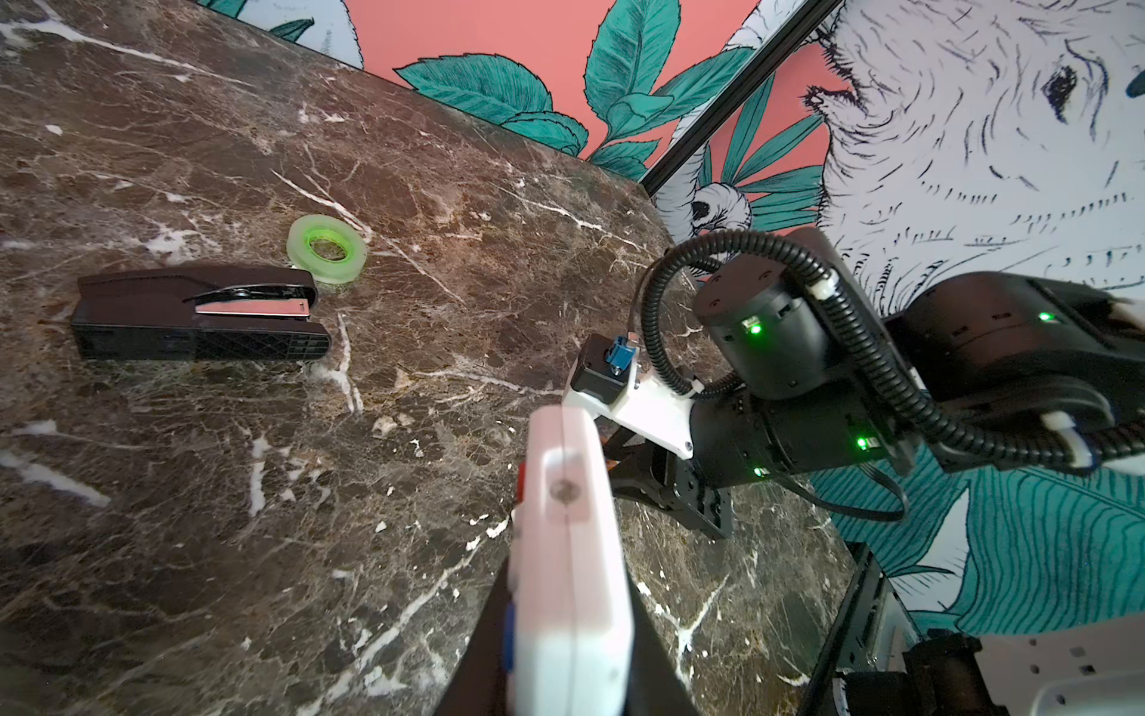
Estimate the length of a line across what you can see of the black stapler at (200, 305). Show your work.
Actual size ≈ 4.8 cm
Opposite edges: (200, 266), (200, 359)
Size in pixels = 359 − 266 = 93 px
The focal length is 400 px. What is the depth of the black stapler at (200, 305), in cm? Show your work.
Depth = focal length × actual size ÷ size in pixels = 400 × 4.8 ÷ 93 = 20.6 cm
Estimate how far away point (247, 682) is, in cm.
17.8
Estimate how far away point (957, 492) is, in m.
0.573
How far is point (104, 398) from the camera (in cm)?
19.3
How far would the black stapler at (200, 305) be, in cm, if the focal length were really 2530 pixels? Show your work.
Depth = focal length × actual size ÷ size in pixels = 2530 × 4.8 ÷ 93 = 130.6 cm
